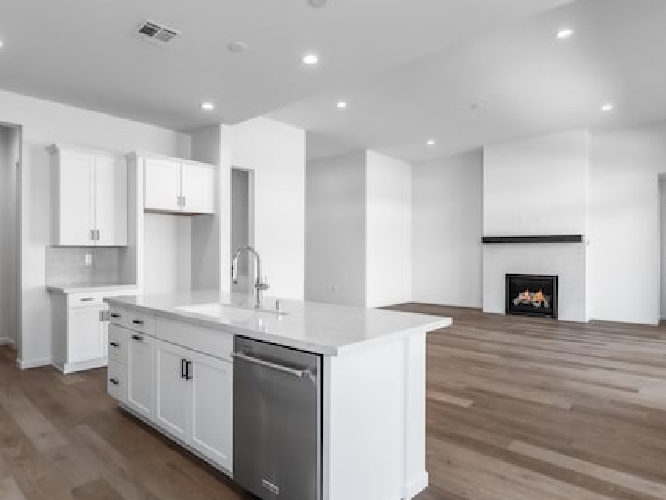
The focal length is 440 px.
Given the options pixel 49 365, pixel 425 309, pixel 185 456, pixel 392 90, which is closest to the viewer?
pixel 185 456

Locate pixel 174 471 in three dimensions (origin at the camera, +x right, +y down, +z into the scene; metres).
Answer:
(-0.88, 1.21, 2.33)

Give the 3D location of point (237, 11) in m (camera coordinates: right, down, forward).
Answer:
(-0.65, -1.60, 2.90)

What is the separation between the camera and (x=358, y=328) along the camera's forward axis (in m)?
2.01

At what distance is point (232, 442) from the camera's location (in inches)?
83.7

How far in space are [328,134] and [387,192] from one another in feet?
7.54

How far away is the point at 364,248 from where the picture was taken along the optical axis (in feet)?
27.7

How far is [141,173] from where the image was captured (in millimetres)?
4624

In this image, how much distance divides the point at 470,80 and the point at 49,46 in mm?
4222

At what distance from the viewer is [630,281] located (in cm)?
733

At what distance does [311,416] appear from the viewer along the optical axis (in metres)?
1.76

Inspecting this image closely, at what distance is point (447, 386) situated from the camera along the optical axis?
3.90 metres

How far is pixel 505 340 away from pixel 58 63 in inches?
226

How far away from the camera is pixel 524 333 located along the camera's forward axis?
251 inches

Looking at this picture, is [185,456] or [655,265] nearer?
[185,456]

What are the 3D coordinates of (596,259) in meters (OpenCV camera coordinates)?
(4.32, 0.16, 7.63)

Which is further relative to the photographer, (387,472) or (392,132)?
(392,132)

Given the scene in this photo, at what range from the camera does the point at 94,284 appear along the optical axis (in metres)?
4.77

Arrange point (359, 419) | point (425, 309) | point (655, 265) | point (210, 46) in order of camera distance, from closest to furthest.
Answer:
point (359, 419) < point (210, 46) < point (655, 265) < point (425, 309)

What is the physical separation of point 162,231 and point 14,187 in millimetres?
1666

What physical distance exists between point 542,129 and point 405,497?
675cm

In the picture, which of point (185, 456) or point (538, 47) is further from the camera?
point (538, 47)

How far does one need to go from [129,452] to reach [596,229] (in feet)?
25.2
